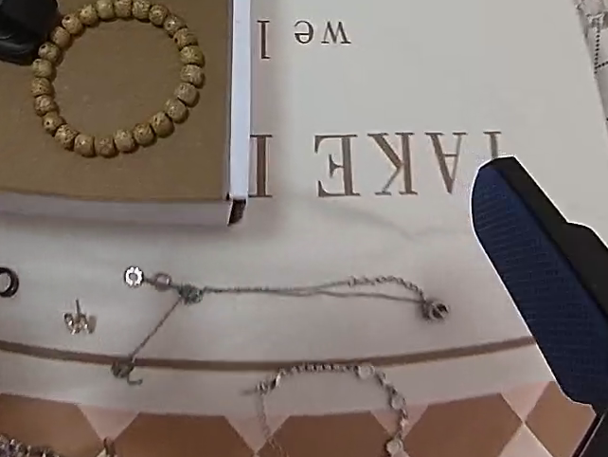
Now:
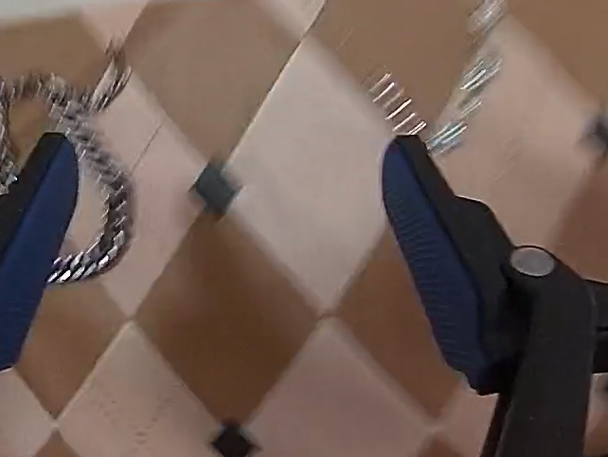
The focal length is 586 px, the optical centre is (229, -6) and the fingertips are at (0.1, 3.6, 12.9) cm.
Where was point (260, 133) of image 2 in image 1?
out of view
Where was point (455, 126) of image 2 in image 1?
out of view
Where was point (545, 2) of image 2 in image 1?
[436, 439]
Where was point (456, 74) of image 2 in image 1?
out of view
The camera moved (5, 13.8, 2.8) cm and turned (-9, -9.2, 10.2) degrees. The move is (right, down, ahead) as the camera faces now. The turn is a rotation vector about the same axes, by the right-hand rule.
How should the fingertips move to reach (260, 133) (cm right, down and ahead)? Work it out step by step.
Same point in image 1: out of view, so can't triangulate
Depth by eye ≈ 17.1 cm
Right of the camera = (x − centre x) × depth ÷ focal length = (260 − 229) × 17.1 ÷ 586 = 0.9 cm
Down from the camera = (y − centre y) × depth ÷ focal length = (133 − (-6)) × 17.1 ÷ 586 = 4.1 cm
From the fingertips = (right, down, depth) − fingertips = (0.9, 4.1, 17.1) − (0.1, 3.6, 12.9) = (0.8, 0.5, 4.2) cm
Would the fingertips close on that exact spot? no
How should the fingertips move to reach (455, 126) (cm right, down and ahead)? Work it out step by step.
Same point in image 1: out of view, so can't triangulate
Depth by eye ≈ 16.1 cm
Right of the camera ≈ 6.7 cm
Down from the camera ≈ 3.9 cm
From the fingertips = (right, down, depth) − fingertips = (6.7, 3.9, 16.1) − (0.1, 3.6, 12.9) = (6.6, 0.3, 3.2) cm
Would the fingertips close on that exact spot? no
